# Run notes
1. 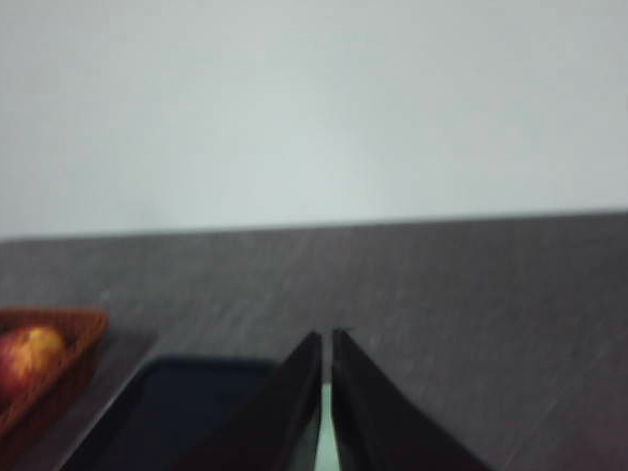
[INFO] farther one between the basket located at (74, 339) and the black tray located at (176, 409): the basket
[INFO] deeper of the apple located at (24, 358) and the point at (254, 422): the apple located at (24, 358)
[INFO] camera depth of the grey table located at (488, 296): 21.6 inches
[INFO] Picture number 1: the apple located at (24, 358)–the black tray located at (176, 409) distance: 6.3 inches
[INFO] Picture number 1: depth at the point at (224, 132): 29.6 inches
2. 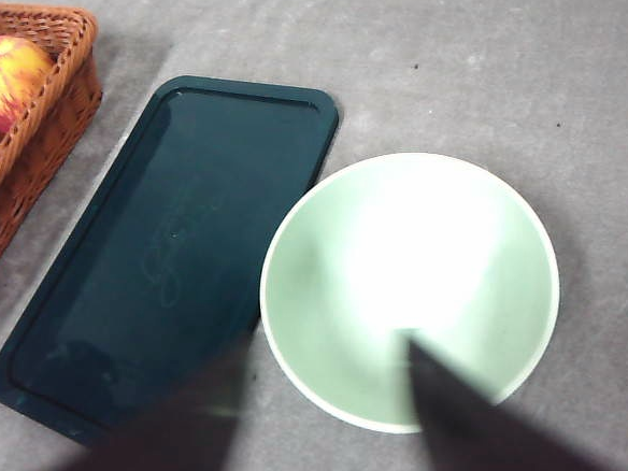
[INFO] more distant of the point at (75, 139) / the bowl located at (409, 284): the point at (75, 139)
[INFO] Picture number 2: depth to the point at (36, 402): 12.0 inches
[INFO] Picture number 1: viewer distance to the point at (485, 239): 25.9 inches
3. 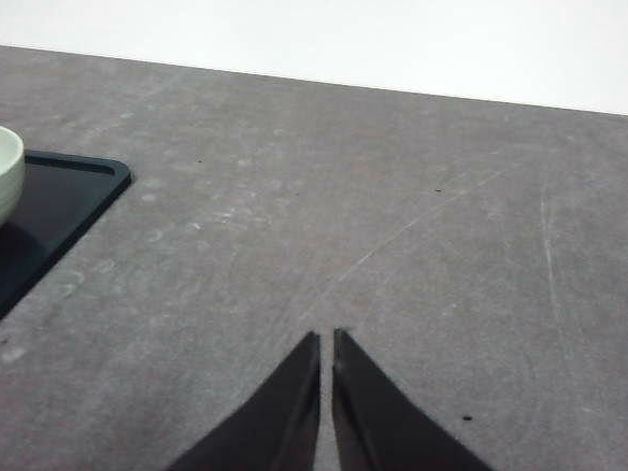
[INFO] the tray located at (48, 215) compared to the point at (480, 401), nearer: the point at (480, 401)
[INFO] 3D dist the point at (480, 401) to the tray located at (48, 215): 12.6 inches
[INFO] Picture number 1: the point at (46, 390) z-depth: 17.9 inches
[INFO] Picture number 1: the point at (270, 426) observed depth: 3.1 inches
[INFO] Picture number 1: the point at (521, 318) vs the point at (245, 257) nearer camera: the point at (521, 318)
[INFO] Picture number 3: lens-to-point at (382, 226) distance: 15.5 inches
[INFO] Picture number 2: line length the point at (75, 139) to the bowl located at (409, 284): 11.7 inches
